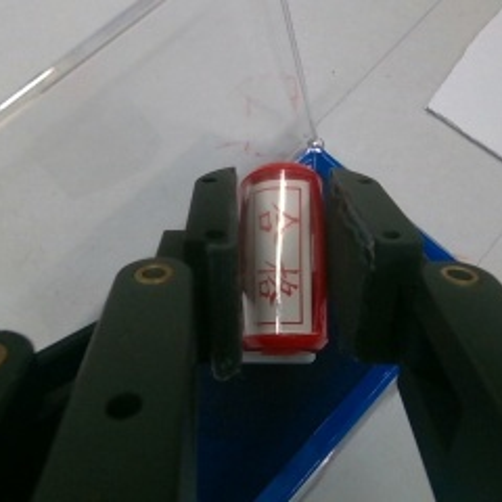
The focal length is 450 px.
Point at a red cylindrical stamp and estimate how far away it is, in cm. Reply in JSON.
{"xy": [283, 216], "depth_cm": 10.7}
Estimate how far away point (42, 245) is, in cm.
19.0
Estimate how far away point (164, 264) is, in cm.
8.3
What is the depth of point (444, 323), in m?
0.069
